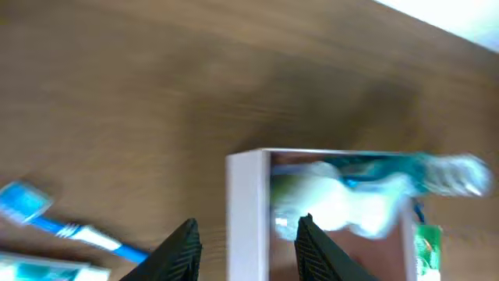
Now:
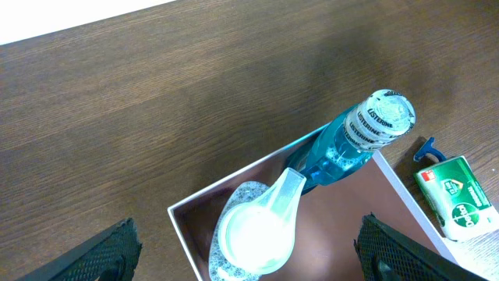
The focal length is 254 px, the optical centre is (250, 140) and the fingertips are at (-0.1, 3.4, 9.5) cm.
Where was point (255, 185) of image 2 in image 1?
[332, 169]
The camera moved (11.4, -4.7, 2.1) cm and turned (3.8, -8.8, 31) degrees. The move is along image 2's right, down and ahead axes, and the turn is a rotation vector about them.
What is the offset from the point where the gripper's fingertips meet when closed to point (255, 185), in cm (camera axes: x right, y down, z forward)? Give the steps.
In image 1: (332, 169)
Lens distortion: small
Without the rotation = (332, 169) rotated by (-3.8, 8.8, -31) degrees = (384, 127)
Disparity in x = 384 - 255 = 129 px
Pixels from centre = 384 - 250 = 134 px
Depth = (focal length × move right - pixels from centre × move ahead) / disparity = (254 × 11.4 - 134 × 2.1) / 129 = (2895.6 - 281.4) / 129 = 2614.2 / 129 = 20.3 cm
Right of the camera = (x - centre x) × depth / focal length = (255 - 250) × 20.3 / 254 = 0.4 cm
Down from the camera = (y - centre y) × depth / focal length = (185 - 140) × 20.3 / 254 = 3.6 cm
From the fingertips = (right, down, depth) - fingertips = (0.4, 3.6, 20.3) - (-0.1, 3.4, 9.5) = (0.5, 0.2, 10.8) cm
Would the fingertips close on that exact spot? no
